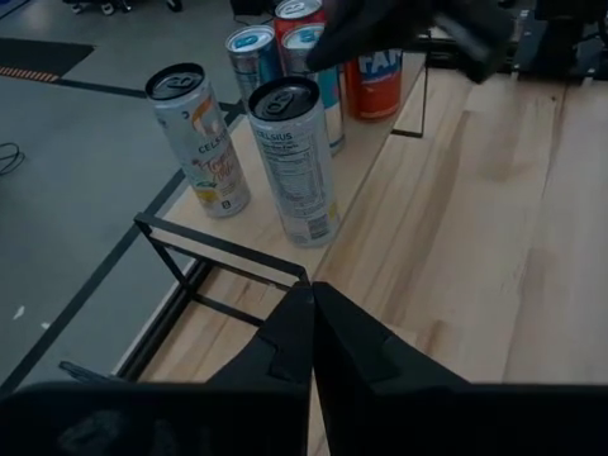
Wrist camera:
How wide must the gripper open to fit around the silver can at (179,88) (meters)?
Around 0.054 meters, I'd say.
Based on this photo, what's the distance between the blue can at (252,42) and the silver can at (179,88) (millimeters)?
Just about 113 millimeters.
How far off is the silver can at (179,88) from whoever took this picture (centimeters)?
Somewhere near 34.8 centimeters.
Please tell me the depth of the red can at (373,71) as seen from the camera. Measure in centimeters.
Close to 44.3 centimeters.
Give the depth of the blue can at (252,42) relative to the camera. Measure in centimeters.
About 41.5 centimeters.
